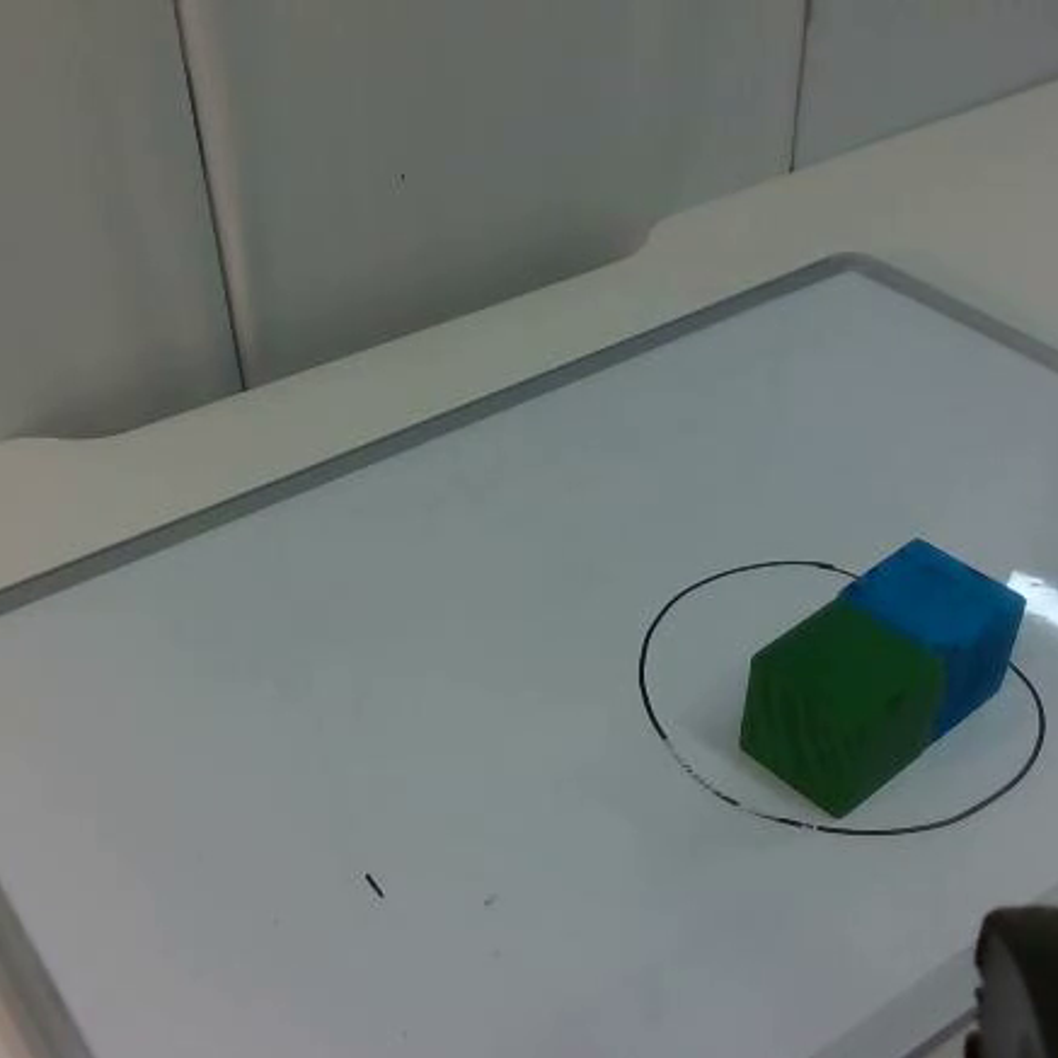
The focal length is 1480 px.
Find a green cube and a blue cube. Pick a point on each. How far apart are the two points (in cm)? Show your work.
Green cube: at (836, 703), depth ≈ 50.0 cm
Blue cube: at (945, 618), depth ≈ 52.7 cm
Gap across the image ≈ 5.3 cm
Depth gap = 52.7 − 50.0 = 2.7 cm
Total distance = √(gap across the image² + depth gap²) = √(5.3² + 2.7²) = 5.9 cm
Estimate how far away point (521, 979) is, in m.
0.48
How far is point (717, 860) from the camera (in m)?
0.51
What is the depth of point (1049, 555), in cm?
63.4
